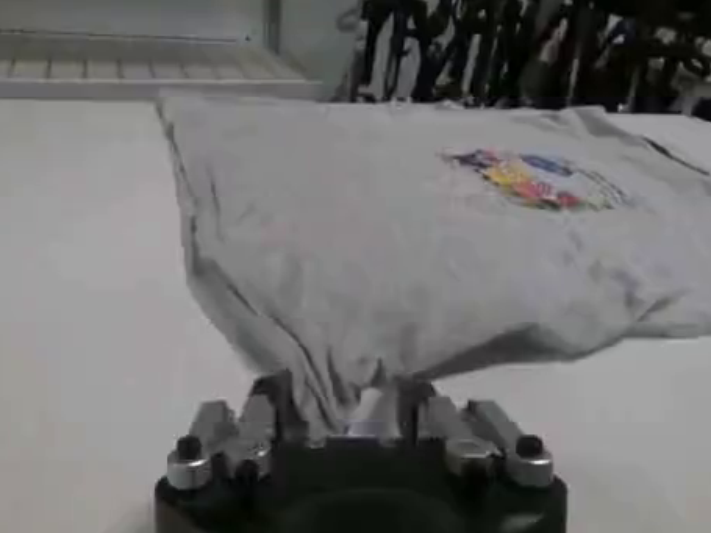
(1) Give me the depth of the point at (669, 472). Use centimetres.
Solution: 23.2 centimetres
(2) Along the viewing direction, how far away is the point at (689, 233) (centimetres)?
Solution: 44.8 centimetres
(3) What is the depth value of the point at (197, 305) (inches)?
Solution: 10.9 inches
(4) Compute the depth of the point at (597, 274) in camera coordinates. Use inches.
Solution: 14.1 inches
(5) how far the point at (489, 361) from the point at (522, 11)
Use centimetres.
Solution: 147.7 centimetres
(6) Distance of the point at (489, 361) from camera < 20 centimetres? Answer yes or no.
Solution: no
